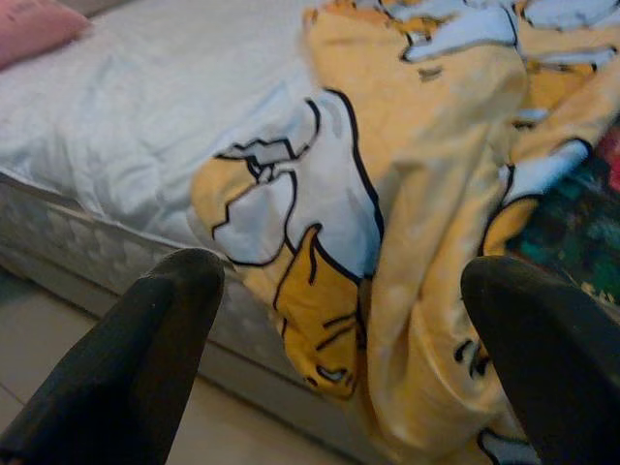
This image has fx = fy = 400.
how much further back is the point at (600, 31) compared to the point at (531, 143) -> By about 148 millimeters.
Give me the direct distance from the point at (39, 67) to the point at (256, 16). -> 476 millimeters or so.
Out of the point at (425, 207) and the point at (39, 67), which one is the farther away? -> The point at (39, 67) is further away.
